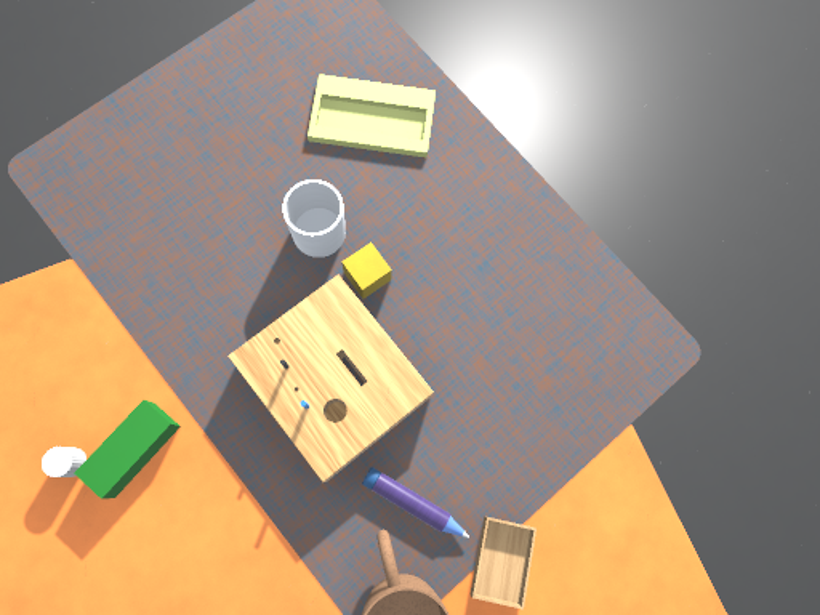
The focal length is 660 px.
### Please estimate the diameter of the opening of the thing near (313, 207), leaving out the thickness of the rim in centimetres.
4.8

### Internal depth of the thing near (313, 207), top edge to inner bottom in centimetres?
5.6

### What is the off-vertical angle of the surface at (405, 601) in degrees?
90

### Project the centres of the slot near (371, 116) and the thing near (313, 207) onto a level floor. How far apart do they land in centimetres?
13.2

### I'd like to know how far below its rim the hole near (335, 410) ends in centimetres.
2.8

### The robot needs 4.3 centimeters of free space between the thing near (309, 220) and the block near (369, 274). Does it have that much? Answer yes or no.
no

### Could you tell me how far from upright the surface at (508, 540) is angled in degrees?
90

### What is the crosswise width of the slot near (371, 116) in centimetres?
3.6

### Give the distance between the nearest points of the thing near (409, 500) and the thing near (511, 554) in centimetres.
1.1

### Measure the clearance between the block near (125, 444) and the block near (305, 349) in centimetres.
7.3

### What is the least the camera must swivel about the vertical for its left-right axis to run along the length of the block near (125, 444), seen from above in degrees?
50

